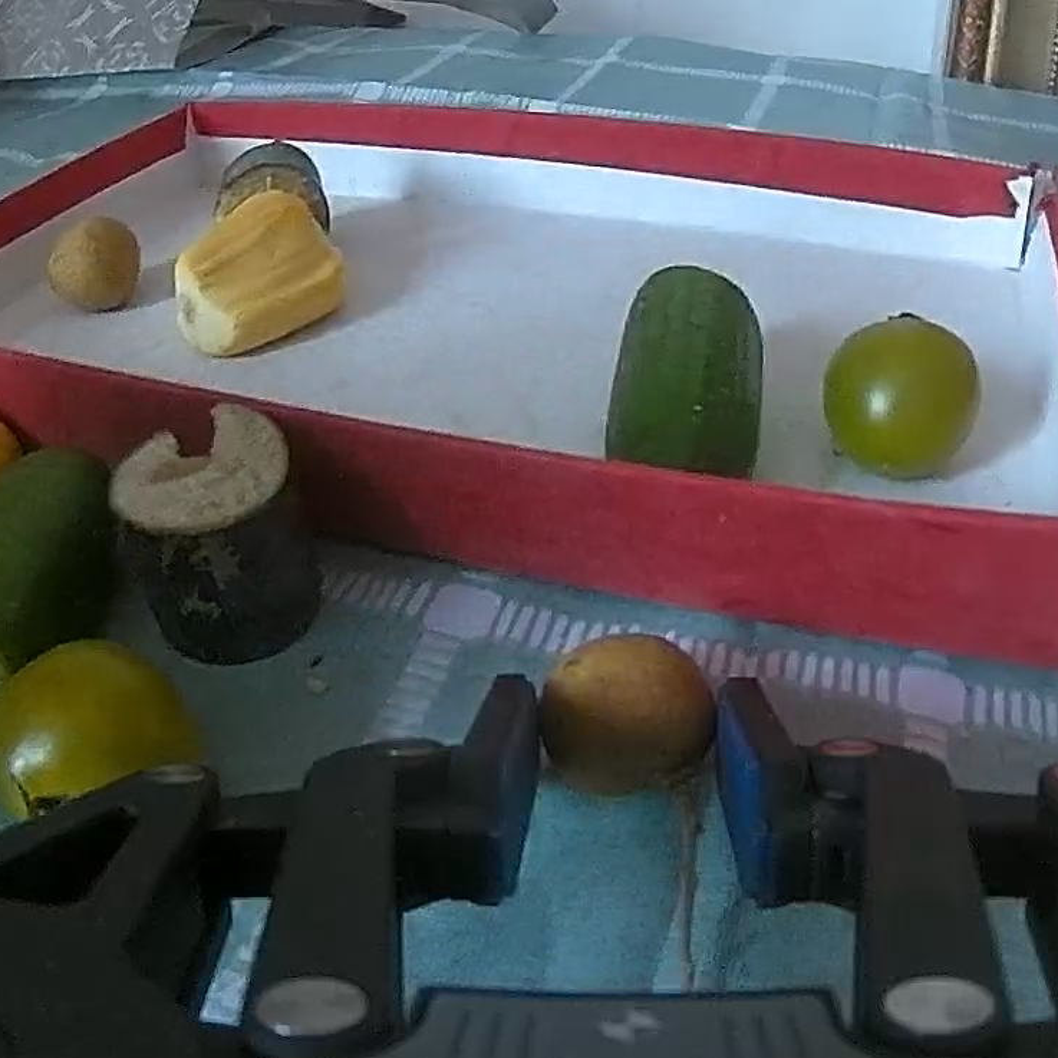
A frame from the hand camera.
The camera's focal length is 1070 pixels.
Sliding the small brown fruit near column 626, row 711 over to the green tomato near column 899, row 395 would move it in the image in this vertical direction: up.
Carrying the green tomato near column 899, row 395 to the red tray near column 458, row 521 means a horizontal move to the left in the frame.
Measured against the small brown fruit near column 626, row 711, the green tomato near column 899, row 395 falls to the right in the image.
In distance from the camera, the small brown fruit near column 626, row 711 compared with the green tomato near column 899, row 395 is closer.
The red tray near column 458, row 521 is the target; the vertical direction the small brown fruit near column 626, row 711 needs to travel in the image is up.
